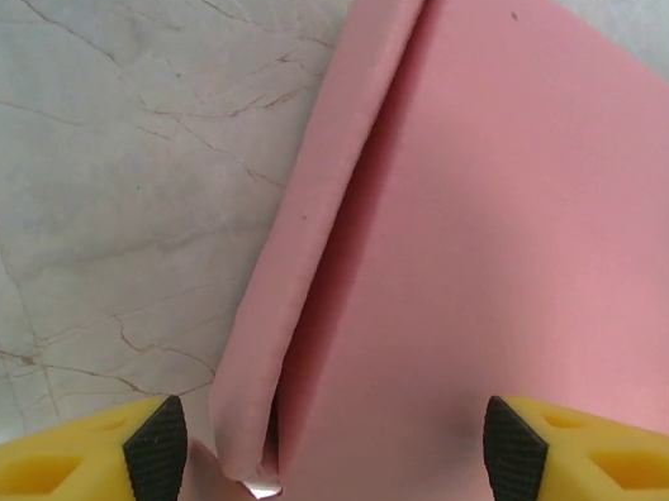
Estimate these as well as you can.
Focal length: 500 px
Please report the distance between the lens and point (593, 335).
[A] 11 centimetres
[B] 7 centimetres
[A] 11 centimetres
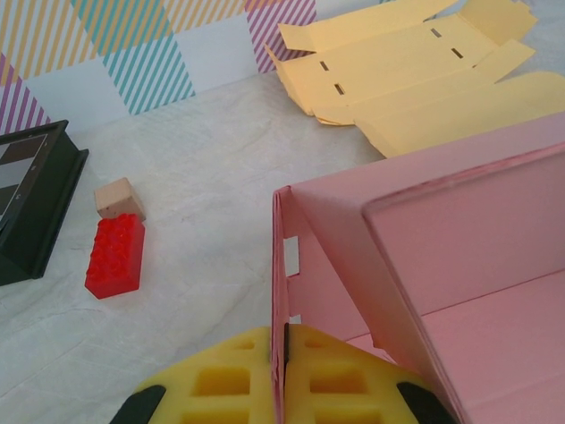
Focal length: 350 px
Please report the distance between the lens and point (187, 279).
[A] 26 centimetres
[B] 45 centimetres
[A] 26 centimetres
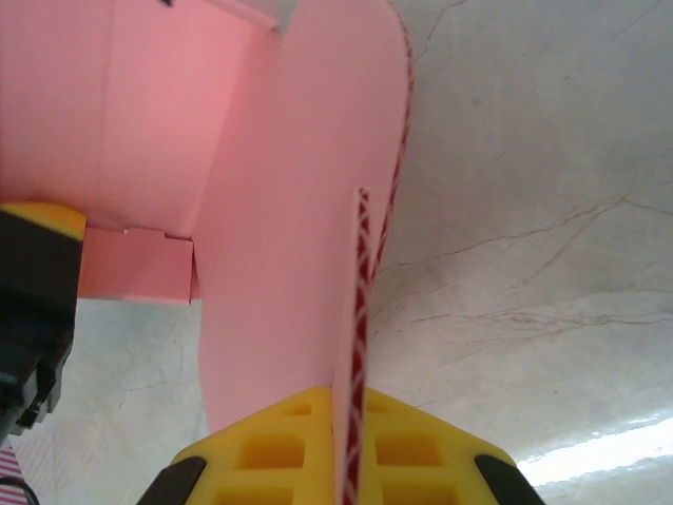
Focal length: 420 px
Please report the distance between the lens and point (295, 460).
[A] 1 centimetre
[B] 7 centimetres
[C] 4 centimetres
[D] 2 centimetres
[B] 7 centimetres
